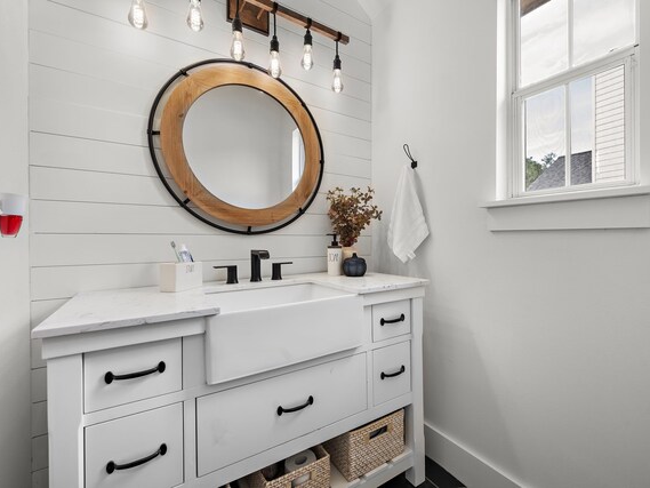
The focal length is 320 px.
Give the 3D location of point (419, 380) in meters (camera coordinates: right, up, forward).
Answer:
(0.46, -0.65, 1.52)

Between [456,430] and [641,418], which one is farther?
[456,430]

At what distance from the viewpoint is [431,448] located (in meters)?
1.69

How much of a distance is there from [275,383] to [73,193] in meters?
1.08

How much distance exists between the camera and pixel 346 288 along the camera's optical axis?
1.36m

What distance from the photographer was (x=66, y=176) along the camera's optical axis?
1.30m

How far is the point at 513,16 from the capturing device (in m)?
1.39

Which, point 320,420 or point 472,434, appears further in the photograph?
point 472,434

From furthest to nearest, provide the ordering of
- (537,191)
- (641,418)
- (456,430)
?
(456,430) → (537,191) → (641,418)

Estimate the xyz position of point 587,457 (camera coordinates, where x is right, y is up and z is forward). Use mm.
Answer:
(946, -767, 1114)

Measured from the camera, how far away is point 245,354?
3.37 feet

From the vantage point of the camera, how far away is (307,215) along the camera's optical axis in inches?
73.7

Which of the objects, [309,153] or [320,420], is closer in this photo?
[320,420]

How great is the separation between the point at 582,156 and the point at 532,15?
2.19ft

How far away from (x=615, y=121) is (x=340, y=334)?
123cm

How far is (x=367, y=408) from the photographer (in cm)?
135

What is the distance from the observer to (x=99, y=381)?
0.88 meters

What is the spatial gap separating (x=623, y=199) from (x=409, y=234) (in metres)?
0.91

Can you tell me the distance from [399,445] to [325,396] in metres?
0.53

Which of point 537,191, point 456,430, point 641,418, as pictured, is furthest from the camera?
point 456,430

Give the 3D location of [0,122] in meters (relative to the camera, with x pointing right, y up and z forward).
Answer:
(-0.91, 0.34, 0.95)

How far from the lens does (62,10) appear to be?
130 centimetres

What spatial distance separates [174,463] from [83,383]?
1.17 ft
